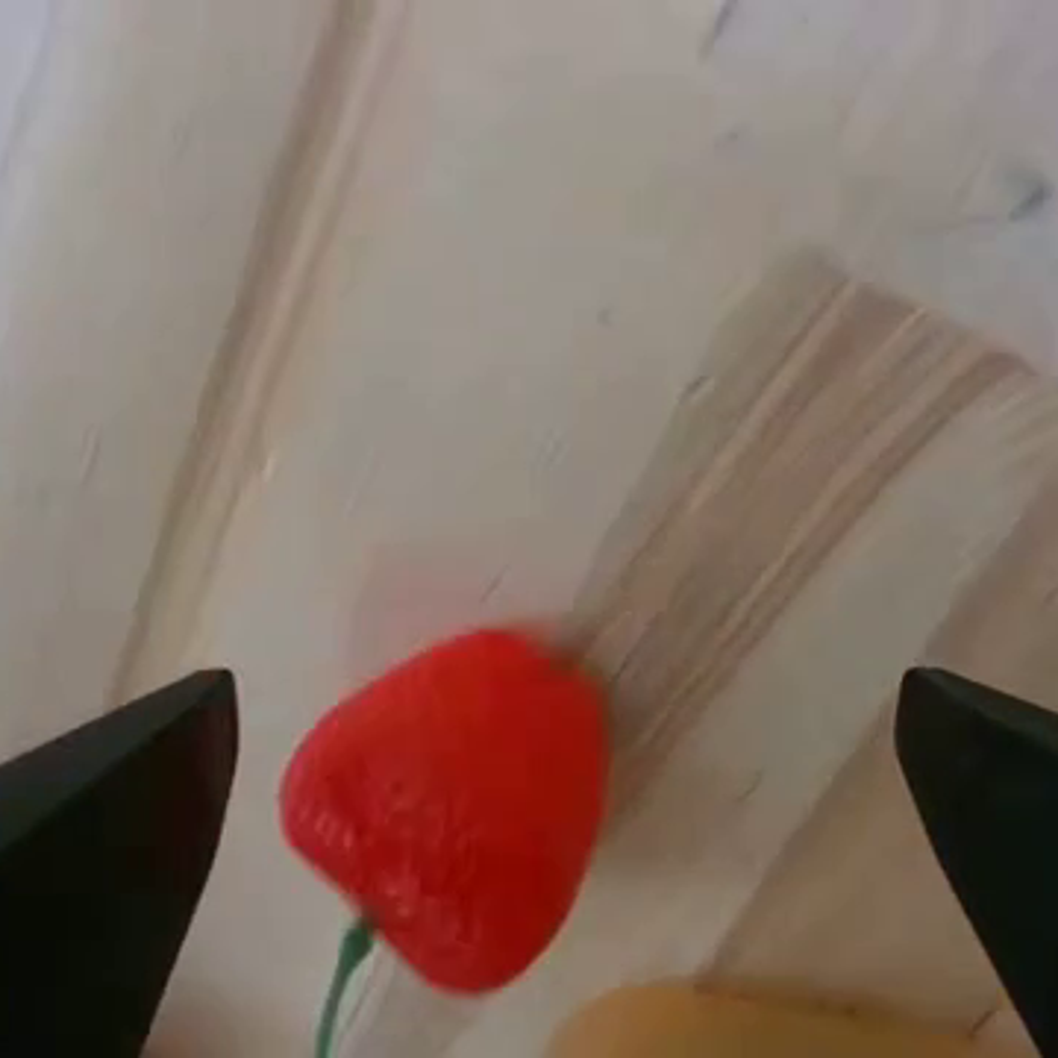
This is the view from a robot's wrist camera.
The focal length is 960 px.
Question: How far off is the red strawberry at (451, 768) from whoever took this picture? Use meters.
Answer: 0.111 m

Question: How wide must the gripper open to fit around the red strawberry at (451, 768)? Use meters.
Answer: 0.040 m

